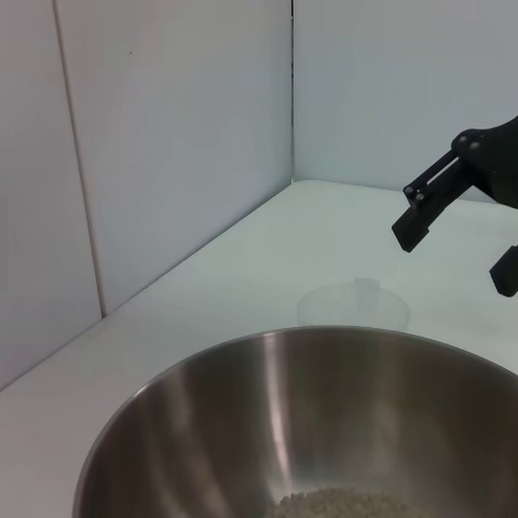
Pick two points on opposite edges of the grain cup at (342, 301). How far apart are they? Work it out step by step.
Physical span ≈ 9.1 cm
Opposite edges: (300, 299), (407, 306)
Apparent span = √((407 − 300)² + (306 − 299)²) = 107 px
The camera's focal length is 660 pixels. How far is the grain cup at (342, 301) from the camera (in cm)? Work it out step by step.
Distance from the camera = focal length × physical span / apparent span = 660 × 9.1 / 107 = 56.1 cm
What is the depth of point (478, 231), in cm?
70.6
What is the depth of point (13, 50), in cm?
42.9
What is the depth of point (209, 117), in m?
0.66
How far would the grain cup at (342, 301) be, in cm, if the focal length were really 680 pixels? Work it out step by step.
Distance from the camera = focal length × physical span / apparent span = 680 × 9.1 / 107 = 57.8 cm
